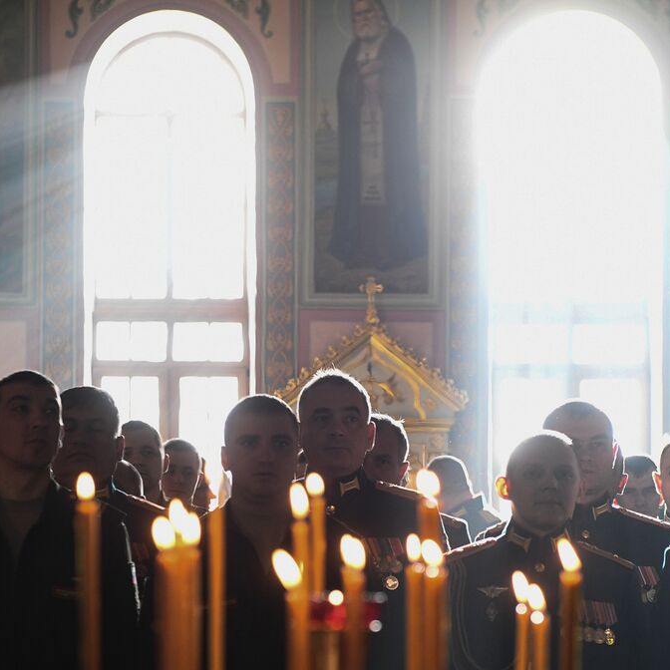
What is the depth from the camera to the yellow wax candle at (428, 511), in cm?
183.3
